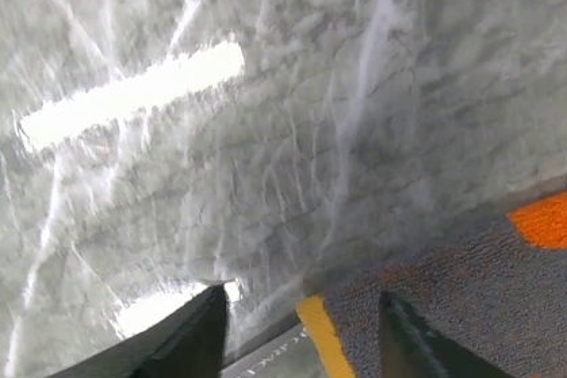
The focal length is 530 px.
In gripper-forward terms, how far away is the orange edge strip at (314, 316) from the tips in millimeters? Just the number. 11
